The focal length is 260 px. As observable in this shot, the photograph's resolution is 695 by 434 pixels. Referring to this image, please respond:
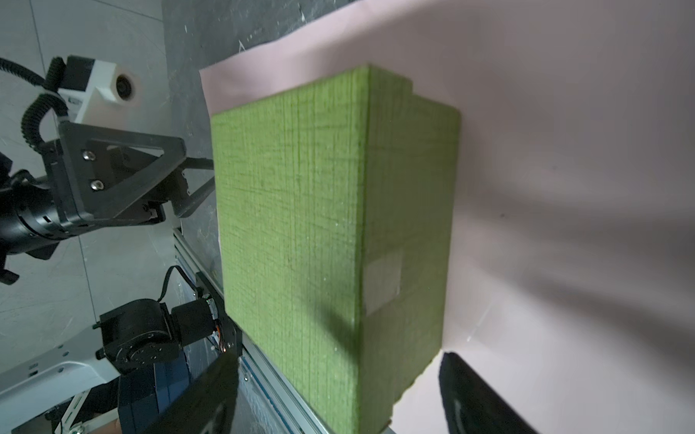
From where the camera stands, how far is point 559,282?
109 mm

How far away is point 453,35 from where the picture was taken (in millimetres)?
124

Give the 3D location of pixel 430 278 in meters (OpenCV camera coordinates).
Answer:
(0.040, 0.028, 0.128)

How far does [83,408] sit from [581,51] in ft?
3.255

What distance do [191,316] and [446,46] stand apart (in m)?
0.476

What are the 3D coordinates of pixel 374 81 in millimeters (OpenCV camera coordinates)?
(8, -39, 78)

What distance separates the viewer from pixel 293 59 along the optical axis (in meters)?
0.213

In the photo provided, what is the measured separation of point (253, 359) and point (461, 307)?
333mm

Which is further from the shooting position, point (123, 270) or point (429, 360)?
point (123, 270)

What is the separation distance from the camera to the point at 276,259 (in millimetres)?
126

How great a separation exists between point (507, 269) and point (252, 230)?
0.128m

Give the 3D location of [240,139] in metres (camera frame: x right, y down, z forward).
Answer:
(-0.057, -0.038, 0.134)

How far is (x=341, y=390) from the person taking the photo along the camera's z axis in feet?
0.337

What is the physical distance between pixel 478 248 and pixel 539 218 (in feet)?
0.094

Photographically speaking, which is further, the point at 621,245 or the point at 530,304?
the point at 530,304

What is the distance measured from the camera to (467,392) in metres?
0.077

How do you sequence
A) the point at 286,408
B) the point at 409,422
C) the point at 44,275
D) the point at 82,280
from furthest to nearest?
the point at 82,280 → the point at 44,275 → the point at 286,408 → the point at 409,422

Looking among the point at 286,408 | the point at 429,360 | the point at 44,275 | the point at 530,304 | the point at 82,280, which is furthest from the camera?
the point at 82,280

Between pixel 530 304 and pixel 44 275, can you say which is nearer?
pixel 530 304

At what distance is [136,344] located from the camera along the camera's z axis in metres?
0.344

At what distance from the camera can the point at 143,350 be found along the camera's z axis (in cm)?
34.6

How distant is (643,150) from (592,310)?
5.7cm

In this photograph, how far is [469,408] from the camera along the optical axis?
0.248 ft
